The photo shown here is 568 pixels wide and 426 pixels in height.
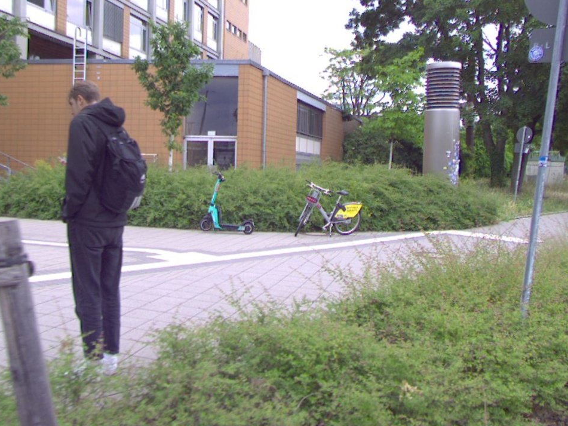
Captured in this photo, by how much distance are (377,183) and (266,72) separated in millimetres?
9333

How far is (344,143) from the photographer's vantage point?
3706 centimetres

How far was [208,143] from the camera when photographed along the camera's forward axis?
21419 millimetres

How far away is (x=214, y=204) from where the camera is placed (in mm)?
12707

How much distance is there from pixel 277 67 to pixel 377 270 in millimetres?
18952

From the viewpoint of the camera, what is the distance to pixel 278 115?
2420 cm

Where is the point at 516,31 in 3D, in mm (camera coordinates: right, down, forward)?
(10274, -7832, 27415)

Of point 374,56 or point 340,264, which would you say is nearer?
point 340,264

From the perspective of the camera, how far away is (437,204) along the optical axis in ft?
48.3

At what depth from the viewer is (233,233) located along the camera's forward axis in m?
12.1

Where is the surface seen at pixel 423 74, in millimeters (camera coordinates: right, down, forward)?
(4760, -4614, 20999)

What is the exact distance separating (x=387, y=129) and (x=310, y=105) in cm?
993

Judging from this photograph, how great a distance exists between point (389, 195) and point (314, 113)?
1732 cm

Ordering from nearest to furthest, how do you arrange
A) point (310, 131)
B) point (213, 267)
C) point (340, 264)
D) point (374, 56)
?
point (213, 267) < point (340, 264) < point (310, 131) < point (374, 56)

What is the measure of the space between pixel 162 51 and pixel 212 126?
1018 cm

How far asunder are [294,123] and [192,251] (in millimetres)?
17779

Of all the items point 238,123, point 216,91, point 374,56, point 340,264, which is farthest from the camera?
point 374,56

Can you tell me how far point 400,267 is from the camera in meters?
8.70

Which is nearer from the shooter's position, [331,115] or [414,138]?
[414,138]

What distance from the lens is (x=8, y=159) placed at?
22.2 m

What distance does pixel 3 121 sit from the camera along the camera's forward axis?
873 inches

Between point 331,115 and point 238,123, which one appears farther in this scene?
point 331,115

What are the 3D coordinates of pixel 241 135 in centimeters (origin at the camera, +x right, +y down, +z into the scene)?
(-152, -264, 2098)
